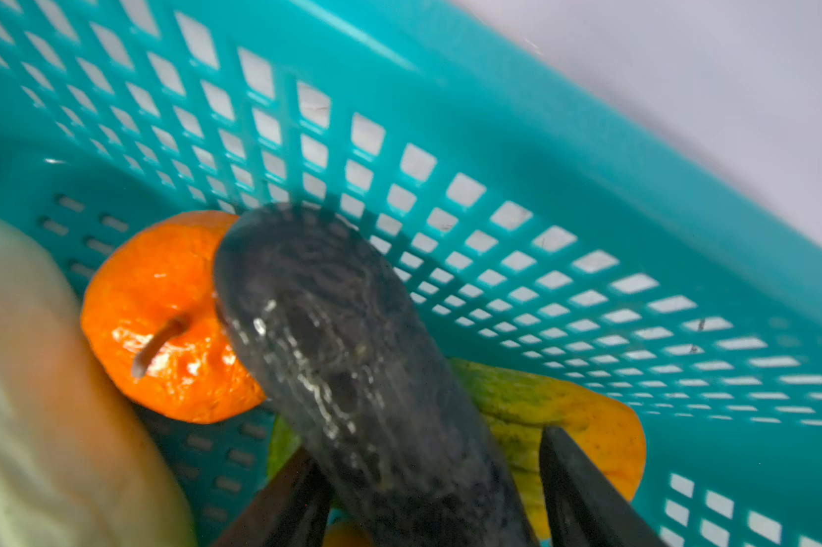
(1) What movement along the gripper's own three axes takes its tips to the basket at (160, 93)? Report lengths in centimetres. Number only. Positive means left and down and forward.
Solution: [+6.5, -8.4, +2.8]
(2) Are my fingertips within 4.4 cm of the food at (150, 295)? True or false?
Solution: false
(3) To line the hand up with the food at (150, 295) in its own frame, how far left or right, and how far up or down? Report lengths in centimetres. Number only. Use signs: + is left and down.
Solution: [+7.3, -4.0]
